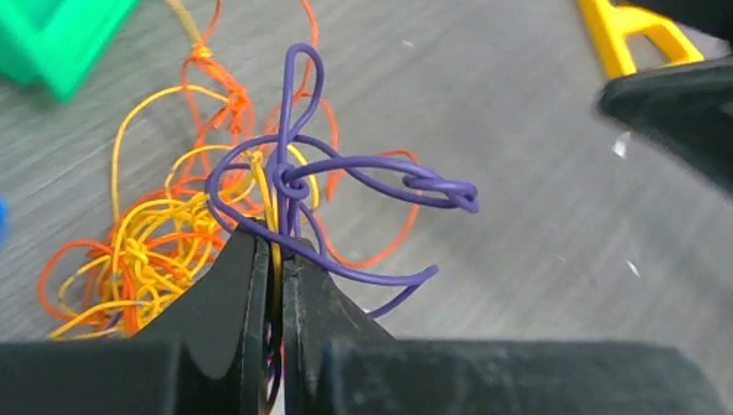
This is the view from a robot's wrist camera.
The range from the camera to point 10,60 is 26 cm.
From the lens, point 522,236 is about 38 cm away.
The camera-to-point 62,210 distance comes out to 27 cm.
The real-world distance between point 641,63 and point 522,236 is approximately 20 cm.
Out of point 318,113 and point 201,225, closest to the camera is point 201,225.
